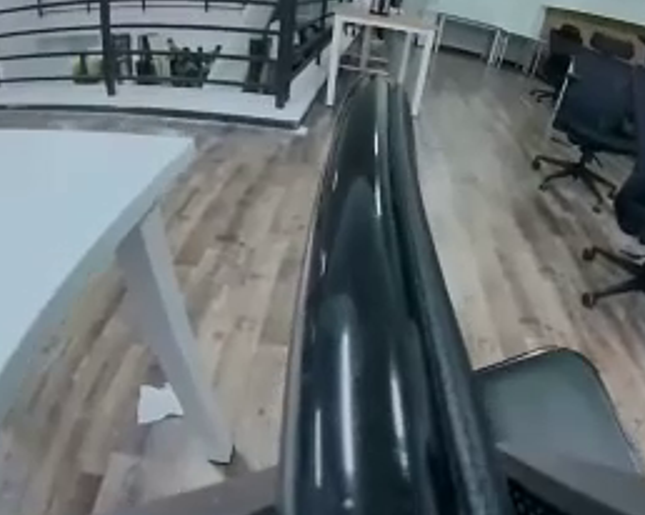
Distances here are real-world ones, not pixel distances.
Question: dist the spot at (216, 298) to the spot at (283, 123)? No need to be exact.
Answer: Just about 1.6 m.

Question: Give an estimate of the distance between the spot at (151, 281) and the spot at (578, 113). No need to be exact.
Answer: 2.6 m or so.

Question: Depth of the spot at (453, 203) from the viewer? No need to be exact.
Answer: It's 1.9 m away.

